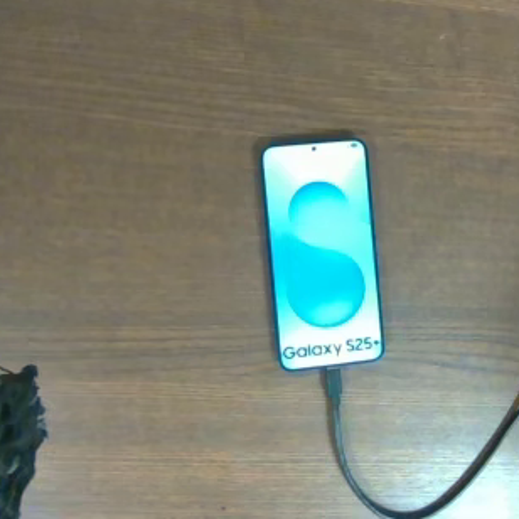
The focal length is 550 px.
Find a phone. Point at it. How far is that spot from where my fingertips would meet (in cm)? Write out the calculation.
Where the fingertips would meet: at (293, 410), depth: about 9.5 cm
Phone: at (315, 172), depth: about 38.4 cm
Ahead = object depth - fingertip depth = 38.4 - 9.5 = 28.9 cm
Right of the fingertips: about 1.2 cm
Down from the fingertips: about -6.4 cm
Total distance = sqrt(ahead^2 + right^2 + down^2) = sqrt(28.9^2 + 1.2^2 + (-6.4)^2) = 29.6 cm
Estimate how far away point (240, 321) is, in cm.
38.5
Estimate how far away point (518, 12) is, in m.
0.413
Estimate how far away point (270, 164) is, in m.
0.382
